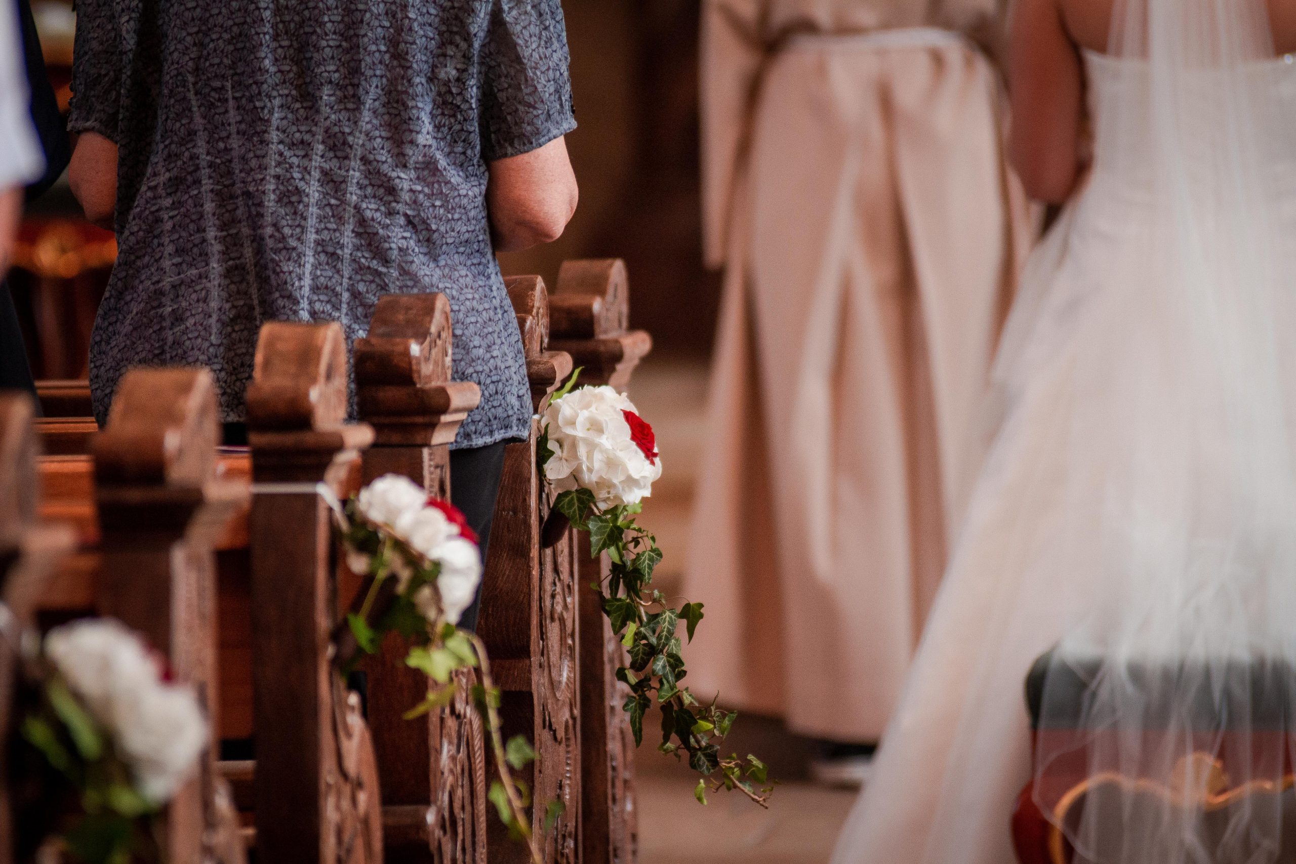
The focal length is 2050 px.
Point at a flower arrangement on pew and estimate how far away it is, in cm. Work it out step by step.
Location: (634, 610)
Edges: (564, 385), (716, 789)
Span in pixels = sqrt((716 - 564)^2 + (789 - 385)^2) = 432 px
Real span ≈ 52.4 cm
Distance = focal length * real span / span in pixels = 2050 * 52.4 / 432 = 248.7 cm
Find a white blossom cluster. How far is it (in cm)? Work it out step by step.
Location: (131, 702)
Edges: (72, 623), (188, 776)
Span in pixels = sqrt((188 - 72)^2 + (776 - 623)^2) = 192 px
Real span ≈ 14.4 cm
Distance = focal length * real span / span in pixels = 2050 * 14.4 / 192 = 153.8 cm
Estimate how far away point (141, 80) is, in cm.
221.5
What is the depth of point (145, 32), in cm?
219.6
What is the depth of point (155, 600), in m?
1.617
